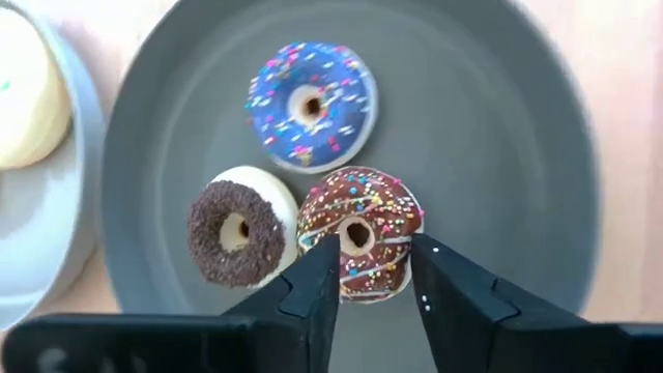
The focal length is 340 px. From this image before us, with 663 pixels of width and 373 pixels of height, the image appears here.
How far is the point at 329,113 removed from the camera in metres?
0.12

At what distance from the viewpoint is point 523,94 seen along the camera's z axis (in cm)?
11.5

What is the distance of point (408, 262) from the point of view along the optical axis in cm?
10.6

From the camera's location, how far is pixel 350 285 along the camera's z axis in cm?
10.8

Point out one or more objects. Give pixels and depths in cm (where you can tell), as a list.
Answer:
- purple sprinkled donut [311,104]: 12.8 cm
- small dark plate [497,155]: 13.0 cm
- brown sprinkled donut [311,233]

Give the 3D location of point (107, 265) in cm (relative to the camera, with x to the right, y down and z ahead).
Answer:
(-10.7, 3.5, 15.6)

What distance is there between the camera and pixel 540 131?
0.375 feet

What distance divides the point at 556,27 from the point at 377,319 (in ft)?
0.45

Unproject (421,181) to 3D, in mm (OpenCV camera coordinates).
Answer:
(36, -4, 138)

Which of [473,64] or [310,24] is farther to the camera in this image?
[310,24]

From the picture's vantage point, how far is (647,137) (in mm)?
118

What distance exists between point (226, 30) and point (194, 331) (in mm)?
151

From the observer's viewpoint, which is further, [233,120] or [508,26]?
[233,120]

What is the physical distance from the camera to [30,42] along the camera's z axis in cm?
18.6

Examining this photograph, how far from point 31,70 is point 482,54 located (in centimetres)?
23.2

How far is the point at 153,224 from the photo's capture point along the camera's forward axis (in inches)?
6.96

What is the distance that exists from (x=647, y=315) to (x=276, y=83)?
15.8 cm

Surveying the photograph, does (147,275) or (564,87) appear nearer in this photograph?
(564,87)
